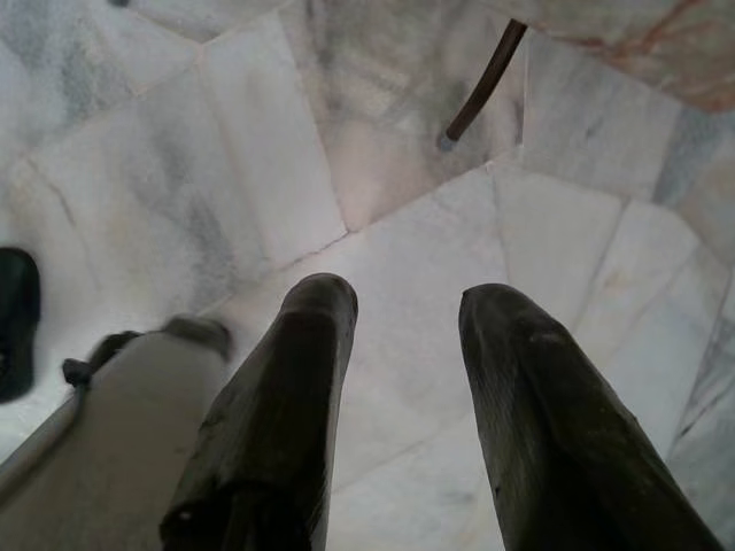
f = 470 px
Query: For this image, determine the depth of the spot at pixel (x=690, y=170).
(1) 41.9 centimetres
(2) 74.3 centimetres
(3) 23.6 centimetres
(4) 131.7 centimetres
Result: 2
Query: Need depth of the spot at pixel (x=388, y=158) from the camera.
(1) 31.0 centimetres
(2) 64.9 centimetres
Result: 2
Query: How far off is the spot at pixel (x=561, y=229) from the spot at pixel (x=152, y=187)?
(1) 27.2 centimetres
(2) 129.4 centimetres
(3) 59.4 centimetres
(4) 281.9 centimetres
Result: 3
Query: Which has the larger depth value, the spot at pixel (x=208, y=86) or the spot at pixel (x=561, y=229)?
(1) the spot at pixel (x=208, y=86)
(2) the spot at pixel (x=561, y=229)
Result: 2
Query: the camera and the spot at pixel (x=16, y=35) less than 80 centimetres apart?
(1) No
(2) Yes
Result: 2
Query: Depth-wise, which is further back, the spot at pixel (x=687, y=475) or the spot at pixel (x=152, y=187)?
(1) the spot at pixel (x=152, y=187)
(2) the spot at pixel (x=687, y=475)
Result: 2
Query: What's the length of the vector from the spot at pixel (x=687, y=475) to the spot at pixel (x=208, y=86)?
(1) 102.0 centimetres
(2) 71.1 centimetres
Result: 1
